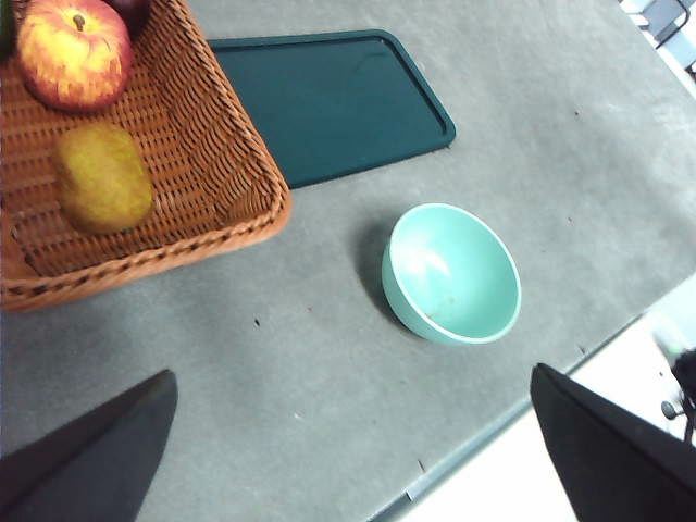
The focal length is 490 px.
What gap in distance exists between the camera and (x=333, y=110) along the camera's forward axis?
489 millimetres

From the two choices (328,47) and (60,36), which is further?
(328,47)

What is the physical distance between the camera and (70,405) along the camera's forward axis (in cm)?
29.1

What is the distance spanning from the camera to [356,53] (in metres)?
0.543

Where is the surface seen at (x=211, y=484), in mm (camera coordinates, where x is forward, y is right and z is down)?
(303, -88, 136)

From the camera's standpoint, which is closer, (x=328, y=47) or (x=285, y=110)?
(x=285, y=110)

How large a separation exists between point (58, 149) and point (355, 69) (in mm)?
323

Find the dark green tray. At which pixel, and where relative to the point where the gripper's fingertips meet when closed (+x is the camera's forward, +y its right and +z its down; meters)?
(326, 103), offset (0.366, -0.030, -0.186)

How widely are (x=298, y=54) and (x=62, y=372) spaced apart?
36.5 cm

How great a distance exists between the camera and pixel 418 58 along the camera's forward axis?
0.592 meters

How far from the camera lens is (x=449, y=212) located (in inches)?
16.67

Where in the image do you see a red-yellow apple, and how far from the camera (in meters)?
[74,51], 0.313 meters

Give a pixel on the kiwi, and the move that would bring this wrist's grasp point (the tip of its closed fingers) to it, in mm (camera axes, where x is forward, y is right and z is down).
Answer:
[103, 177], offset (177, -154, -80)

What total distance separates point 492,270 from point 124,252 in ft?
0.958

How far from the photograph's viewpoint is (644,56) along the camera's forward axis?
2.892 ft

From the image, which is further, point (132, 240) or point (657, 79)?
point (657, 79)

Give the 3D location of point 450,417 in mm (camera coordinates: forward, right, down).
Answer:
(393, 75, 123)

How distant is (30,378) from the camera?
0.946ft

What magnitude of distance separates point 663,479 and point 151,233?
33.8 centimetres

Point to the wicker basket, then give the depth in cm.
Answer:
(207, 163), 37.8 cm

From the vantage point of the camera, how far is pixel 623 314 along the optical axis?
53.4cm
